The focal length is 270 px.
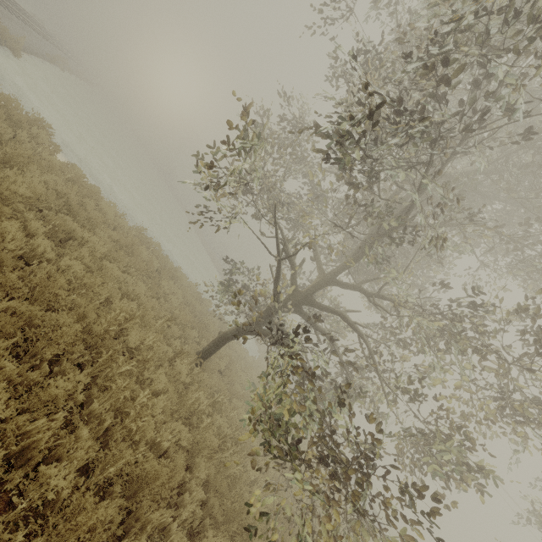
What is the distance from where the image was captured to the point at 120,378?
4551mm

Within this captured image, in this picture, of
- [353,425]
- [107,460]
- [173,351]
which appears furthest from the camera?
[173,351]

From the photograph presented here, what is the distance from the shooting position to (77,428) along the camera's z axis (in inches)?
157

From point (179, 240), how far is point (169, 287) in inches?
696

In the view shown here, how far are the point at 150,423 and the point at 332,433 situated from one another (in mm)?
3278

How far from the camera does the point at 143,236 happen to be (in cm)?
1229

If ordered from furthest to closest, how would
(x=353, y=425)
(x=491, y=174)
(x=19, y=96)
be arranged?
(x=19, y=96) → (x=491, y=174) → (x=353, y=425)

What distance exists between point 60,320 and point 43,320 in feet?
0.87

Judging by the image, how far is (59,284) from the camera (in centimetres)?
457

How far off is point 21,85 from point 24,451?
56.7 ft

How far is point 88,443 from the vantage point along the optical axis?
138 inches

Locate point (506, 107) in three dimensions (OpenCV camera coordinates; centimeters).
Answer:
(395, -274, 455)

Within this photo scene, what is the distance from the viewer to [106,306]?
6.71 m

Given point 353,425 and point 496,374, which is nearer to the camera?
point 353,425

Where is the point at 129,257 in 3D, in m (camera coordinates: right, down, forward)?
(-4.70, -0.44, 8.98)

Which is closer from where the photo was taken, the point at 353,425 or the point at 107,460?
the point at 107,460

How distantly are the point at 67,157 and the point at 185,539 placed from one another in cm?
1372

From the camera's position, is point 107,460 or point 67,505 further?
point 107,460

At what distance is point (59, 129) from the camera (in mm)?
13883

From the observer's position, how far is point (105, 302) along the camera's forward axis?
653cm

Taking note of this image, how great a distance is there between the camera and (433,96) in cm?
390
